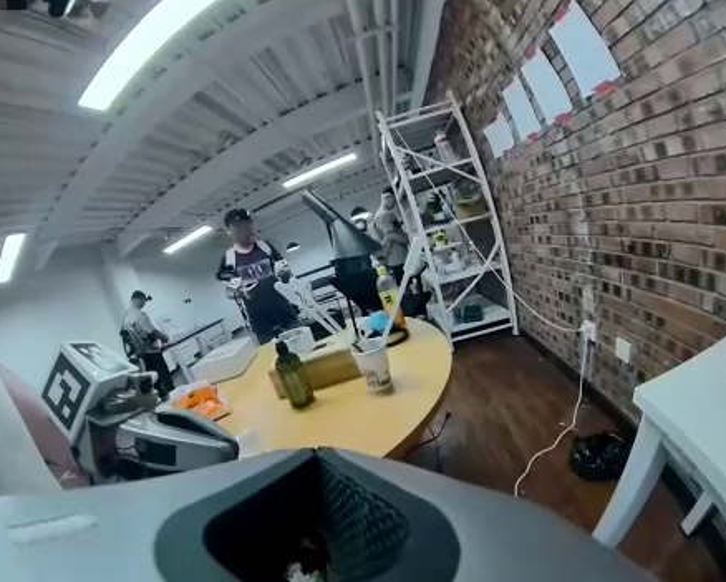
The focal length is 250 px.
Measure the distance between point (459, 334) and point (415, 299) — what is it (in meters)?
0.488

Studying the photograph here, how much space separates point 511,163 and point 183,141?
3327 millimetres

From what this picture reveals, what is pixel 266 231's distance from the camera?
445.7cm

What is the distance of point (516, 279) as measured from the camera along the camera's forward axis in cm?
187.2

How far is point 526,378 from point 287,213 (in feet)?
14.214

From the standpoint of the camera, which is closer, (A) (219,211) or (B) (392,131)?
(B) (392,131)

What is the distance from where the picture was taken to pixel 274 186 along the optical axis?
426.5 cm

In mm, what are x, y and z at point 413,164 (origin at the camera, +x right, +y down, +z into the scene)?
(416, -996, 1938)

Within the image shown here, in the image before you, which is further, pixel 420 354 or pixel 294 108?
pixel 294 108

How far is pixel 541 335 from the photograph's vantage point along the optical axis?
5.348ft

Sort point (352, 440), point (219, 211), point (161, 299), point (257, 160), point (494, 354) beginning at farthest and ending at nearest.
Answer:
point (219, 211)
point (161, 299)
point (257, 160)
point (494, 354)
point (352, 440)

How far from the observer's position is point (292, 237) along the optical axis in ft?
14.604

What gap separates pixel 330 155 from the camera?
420.6cm

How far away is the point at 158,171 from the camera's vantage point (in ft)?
8.542

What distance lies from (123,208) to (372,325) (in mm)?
4431

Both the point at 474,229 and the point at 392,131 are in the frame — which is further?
the point at 474,229

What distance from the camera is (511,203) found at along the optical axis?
1.624m

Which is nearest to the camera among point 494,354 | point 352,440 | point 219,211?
point 352,440

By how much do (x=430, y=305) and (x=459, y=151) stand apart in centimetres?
138.3

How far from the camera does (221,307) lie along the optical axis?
467.5cm

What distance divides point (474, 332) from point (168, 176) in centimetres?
431.3

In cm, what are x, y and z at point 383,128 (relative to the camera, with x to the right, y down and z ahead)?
(19.7, -128.8, 187.2)

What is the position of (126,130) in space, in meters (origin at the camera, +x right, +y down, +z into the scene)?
(-1.930, -1.508, 1.424)
